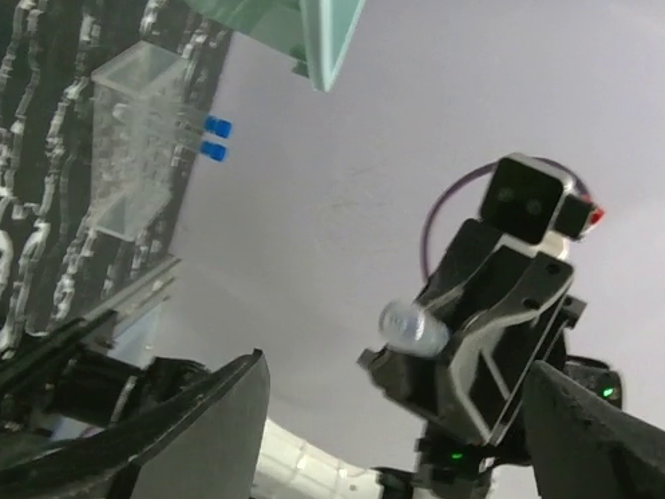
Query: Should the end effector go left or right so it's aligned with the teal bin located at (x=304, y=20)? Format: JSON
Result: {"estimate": "left"}
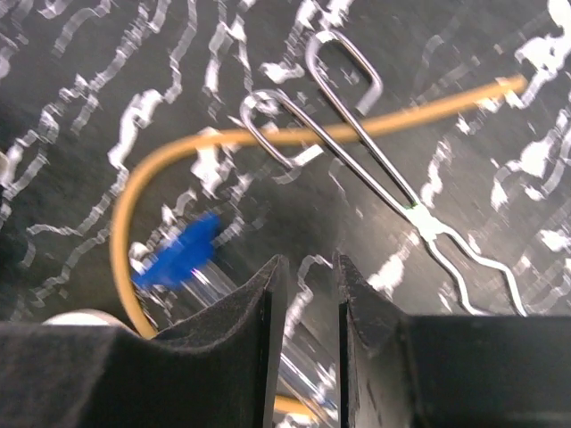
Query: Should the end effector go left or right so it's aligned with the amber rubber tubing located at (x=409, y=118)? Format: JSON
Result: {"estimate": "right"}
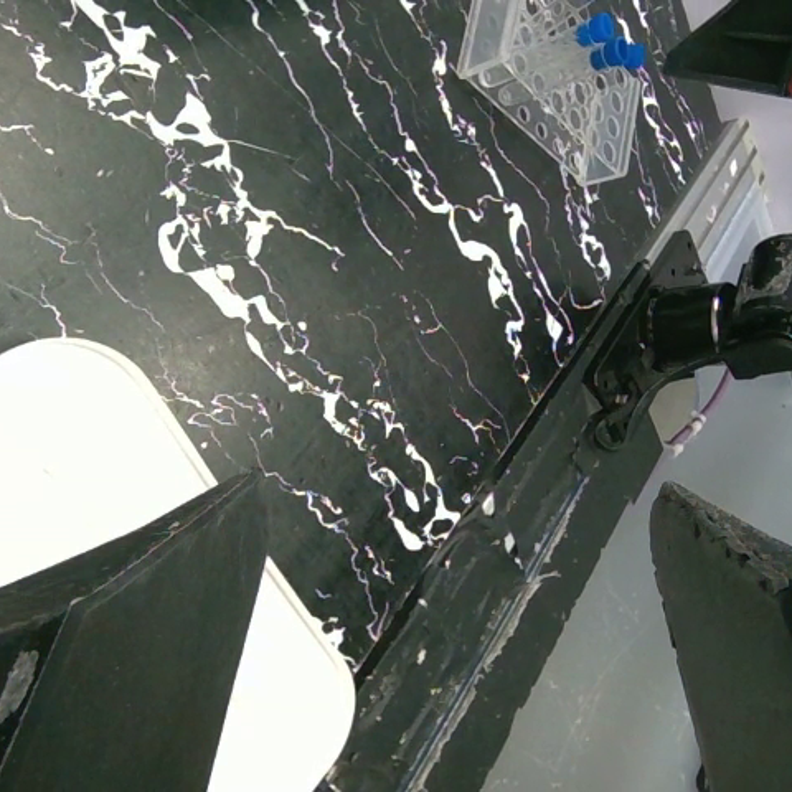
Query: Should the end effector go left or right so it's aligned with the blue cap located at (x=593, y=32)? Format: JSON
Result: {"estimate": "right"}
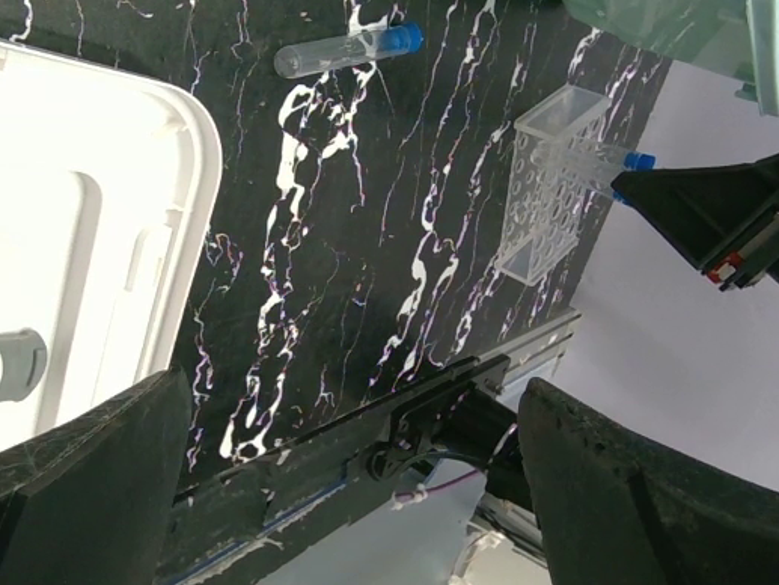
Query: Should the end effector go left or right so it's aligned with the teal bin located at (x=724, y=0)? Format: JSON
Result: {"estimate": "right"}
